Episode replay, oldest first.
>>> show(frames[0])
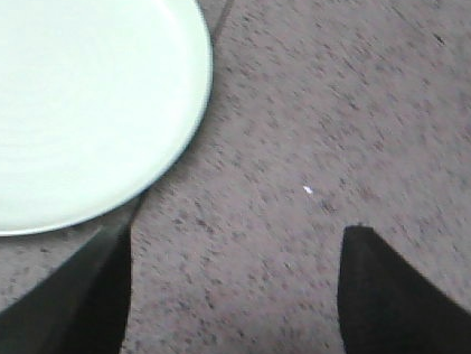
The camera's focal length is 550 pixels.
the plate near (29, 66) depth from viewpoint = 27.1 cm
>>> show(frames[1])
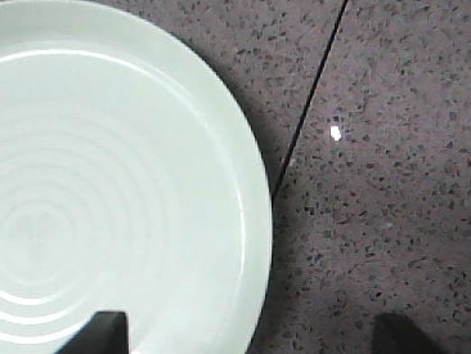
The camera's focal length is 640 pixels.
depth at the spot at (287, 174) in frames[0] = 27.2 cm
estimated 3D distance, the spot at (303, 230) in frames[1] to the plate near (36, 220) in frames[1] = 10.0 cm
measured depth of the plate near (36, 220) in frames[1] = 24.0 cm
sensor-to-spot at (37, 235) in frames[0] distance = 24.3 cm
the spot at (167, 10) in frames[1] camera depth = 25.8 cm
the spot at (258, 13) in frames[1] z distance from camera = 25.3 cm
